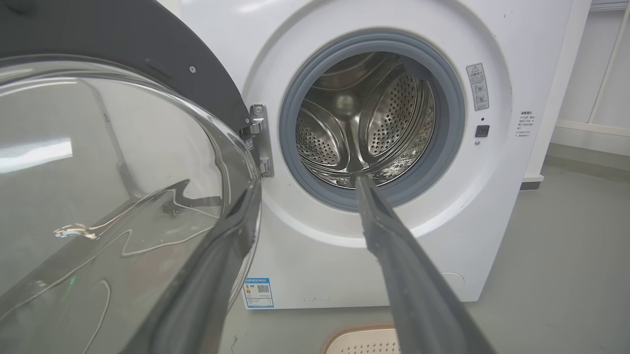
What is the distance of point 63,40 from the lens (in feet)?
0.603

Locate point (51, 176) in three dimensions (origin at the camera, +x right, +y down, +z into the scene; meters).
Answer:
(-0.207, 0.005, 0.184)

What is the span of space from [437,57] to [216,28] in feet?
1.165

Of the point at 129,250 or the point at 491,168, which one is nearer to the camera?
the point at 129,250

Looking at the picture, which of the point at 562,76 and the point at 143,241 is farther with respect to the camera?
the point at 562,76

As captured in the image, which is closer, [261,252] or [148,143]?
[148,143]

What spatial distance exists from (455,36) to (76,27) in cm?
47.5

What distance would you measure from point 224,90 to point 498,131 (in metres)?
0.478

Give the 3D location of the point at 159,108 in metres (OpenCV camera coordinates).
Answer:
(-0.150, -0.061, 0.236)

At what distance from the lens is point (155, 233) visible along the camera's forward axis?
0.853ft

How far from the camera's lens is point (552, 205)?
100.9 centimetres

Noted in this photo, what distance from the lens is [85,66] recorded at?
19.8 cm

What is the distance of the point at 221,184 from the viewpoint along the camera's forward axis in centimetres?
30.3

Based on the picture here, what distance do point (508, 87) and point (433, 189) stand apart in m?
0.221

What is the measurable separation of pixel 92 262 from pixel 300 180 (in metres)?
0.338

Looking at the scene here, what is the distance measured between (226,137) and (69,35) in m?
0.149

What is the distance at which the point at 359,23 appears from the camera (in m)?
0.377

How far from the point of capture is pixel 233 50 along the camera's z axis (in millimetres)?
382

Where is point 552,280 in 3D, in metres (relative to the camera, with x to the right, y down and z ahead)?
(0.707, 0.328, 0.675)

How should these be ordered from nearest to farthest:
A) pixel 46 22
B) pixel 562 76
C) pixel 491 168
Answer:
pixel 46 22 < pixel 491 168 < pixel 562 76

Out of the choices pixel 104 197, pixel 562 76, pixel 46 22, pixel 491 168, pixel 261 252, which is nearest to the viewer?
pixel 46 22

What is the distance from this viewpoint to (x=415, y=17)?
0.369 metres

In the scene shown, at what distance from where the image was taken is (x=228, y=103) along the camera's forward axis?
1.127ft
